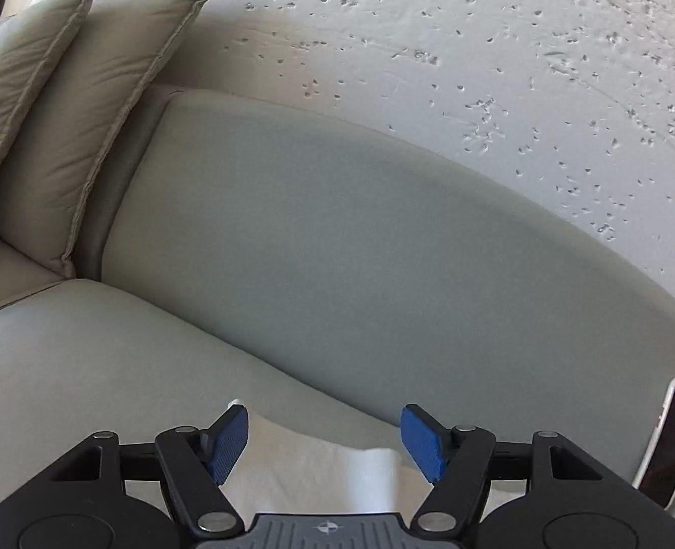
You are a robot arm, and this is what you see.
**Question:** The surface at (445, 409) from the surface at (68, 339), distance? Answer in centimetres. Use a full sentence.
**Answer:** The surface at (445, 409) and the surface at (68, 339) sit about 37.1 centimetres from each other.

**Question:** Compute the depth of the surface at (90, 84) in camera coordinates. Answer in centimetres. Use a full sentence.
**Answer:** From where the picture was taken, the surface at (90, 84) is about 36.1 centimetres away.

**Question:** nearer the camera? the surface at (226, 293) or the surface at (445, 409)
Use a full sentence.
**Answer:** Between the surface at (226, 293) and the surface at (445, 409), the one closer to the camera is the surface at (445, 409).

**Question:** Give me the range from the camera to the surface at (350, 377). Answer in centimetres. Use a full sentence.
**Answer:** The camera sees the surface at (350, 377) at a depth of 35.7 centimetres.

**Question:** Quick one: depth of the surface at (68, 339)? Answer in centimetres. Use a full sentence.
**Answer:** Along the camera's viewing axis, the surface at (68, 339) is 28.3 centimetres out.

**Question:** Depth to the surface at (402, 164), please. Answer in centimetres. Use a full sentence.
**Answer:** The estimated depth of the surface at (402, 164) from the camera is 37.6 centimetres.

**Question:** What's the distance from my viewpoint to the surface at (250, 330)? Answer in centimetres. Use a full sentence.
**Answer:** Looking through the camera, the surface at (250, 330) is about 38.1 centimetres away.

